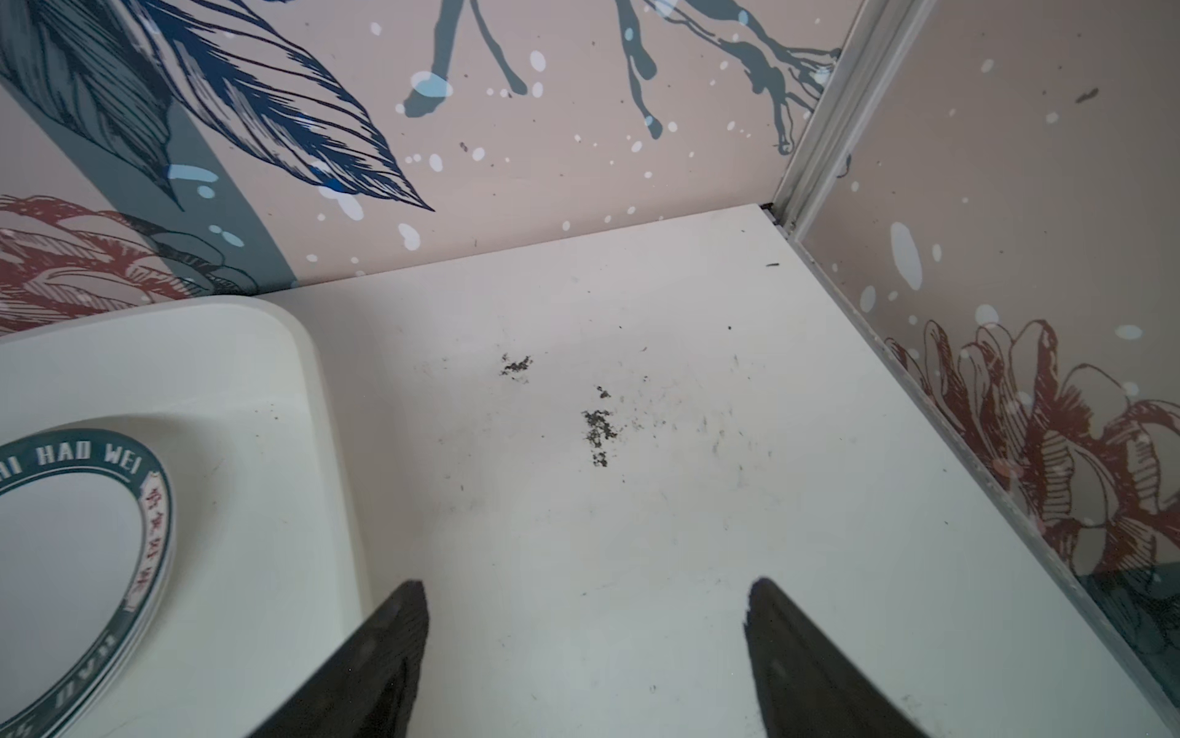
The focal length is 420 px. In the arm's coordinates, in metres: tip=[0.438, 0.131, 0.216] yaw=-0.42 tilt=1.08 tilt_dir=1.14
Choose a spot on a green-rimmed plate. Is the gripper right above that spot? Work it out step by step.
Green-rimmed plate: pixel (96, 601)
Going straight down, the gripper lands at: (578, 647)
Offset right in the image ≈ -0.279 m
Offset up in the image ≈ 0.021 m
Image right, in the arm's axes = (cos(yaw), sin(yaw)) = (cos(-0.42), sin(-0.42)) = (0.913, -0.408)
Image up, in the arm's axes = (-sin(yaw), cos(yaw)) = (0.408, 0.913)
Move = offset right × image right + offset up × image up = -0.279 × (0.913, -0.408) + 0.021 × (0.408, 0.913) = (-0.246, 0.133) m
New position = tip + move = (0.438, 0.131) + (-0.246, 0.133) = (0.192, 0.264) m
Length of the move = √((-0.246)² + 0.133²) = 0.280 m
Lined up (within 0.02 m)? 0.280 ≥ 0.02, so no
